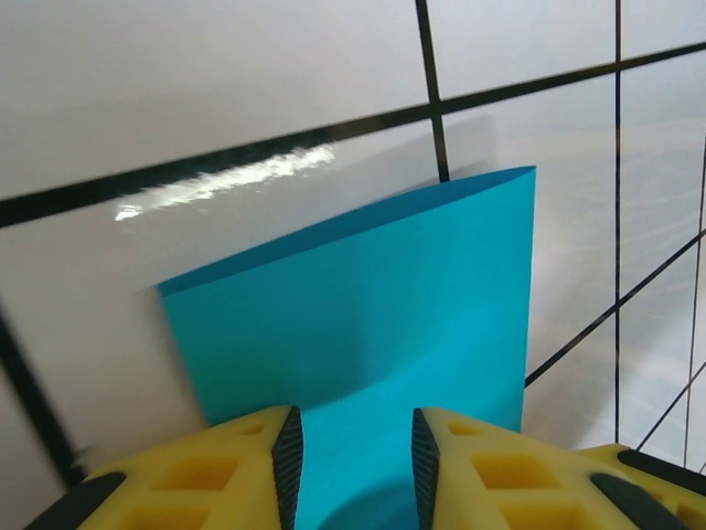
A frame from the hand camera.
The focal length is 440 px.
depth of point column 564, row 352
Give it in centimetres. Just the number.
17.2
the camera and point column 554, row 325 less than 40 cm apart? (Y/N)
Y.
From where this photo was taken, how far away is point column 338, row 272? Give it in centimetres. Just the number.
9.3
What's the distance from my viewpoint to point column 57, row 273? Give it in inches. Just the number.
2.7
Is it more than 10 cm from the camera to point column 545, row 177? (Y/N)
Y.
